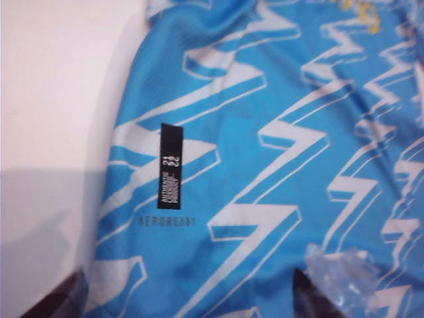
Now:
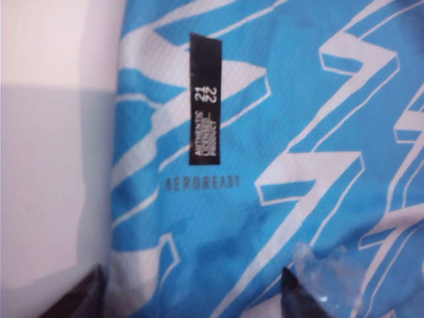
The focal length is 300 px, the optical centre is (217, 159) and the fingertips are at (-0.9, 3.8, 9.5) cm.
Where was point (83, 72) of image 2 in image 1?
[89, 149]
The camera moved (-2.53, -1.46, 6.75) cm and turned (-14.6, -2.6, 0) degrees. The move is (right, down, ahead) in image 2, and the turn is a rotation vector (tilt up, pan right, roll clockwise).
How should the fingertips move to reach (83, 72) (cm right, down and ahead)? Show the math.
In image 1: (89, 149)
Lens distortion: too large to triangulate
Estimated depth ≈ 9.7 cm
Right of the camera = (x − centre x) × depth / focal length = (83 − 217) × 9.7 / 300 = -4.3 cm
Down from the camera = (y − centre y) × depth / focal length = (72 − 159) × 9.7 / 300 = -2.8 cm
From the fingertips = (right, down, depth) − fingertips = (-4.3, -2.8, 9.7) − (-0.9, 3.8, 9.5) = (-3.4, -6.6, 0.2) cm
Between the fingers? no
